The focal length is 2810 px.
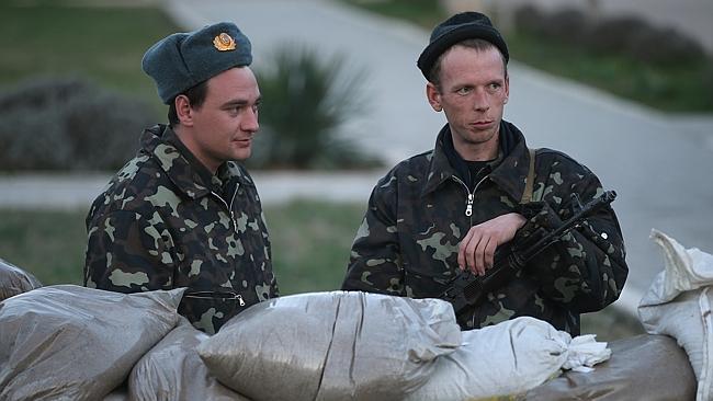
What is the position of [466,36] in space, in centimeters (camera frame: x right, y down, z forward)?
(33, -49, 832)

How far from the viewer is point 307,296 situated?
6910 millimetres

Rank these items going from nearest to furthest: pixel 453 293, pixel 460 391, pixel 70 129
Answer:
1. pixel 460 391
2. pixel 453 293
3. pixel 70 129

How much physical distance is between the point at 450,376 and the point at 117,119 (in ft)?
65.1

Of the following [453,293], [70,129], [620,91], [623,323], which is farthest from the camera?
[620,91]

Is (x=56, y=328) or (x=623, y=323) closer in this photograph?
(x=56, y=328)

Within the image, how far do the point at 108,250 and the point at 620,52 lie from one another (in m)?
33.7

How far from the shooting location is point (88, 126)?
87.1 feet

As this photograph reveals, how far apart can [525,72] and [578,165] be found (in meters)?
31.5

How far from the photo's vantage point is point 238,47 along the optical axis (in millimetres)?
8469

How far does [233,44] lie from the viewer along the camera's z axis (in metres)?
8.45

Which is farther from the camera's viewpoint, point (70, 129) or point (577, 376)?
point (70, 129)

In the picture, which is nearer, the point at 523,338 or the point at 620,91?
the point at 523,338

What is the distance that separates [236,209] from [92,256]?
0.76m

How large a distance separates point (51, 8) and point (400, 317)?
59.3 metres

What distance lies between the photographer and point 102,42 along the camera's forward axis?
50625mm

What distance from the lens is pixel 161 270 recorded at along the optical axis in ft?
26.7

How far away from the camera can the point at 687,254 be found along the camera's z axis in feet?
23.3

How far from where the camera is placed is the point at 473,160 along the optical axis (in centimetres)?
854

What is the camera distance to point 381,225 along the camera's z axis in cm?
862

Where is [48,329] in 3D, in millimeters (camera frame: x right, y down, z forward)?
(-751, 315, 6859)

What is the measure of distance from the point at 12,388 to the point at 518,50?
37969mm

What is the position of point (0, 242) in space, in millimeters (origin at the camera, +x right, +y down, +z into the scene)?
(-2453, 291, 19359)
